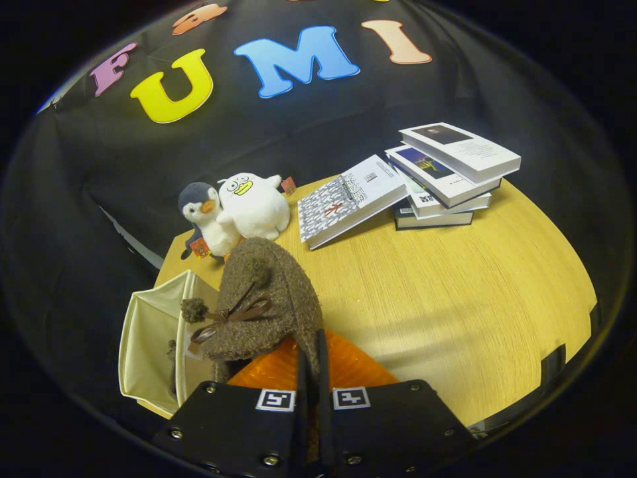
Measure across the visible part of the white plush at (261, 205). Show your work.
Real size: about 16.7 cm
Endpoints: (221, 203), (289, 208)
Size in pixels = sqrt((289 - 221)^2 + (208 - 203)^2) = 68 px
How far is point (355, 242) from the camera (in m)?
0.439
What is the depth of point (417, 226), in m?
0.398
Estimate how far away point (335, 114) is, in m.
0.586
